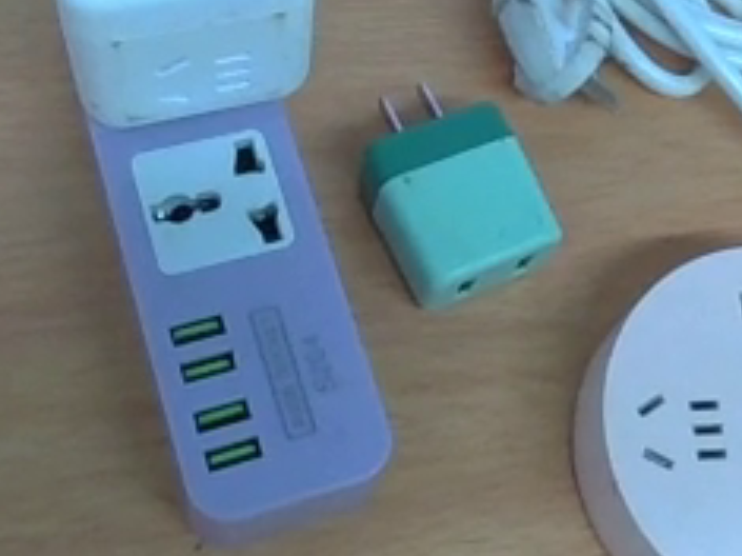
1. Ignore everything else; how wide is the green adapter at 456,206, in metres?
0.044 metres.
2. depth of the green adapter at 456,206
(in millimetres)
327 millimetres.
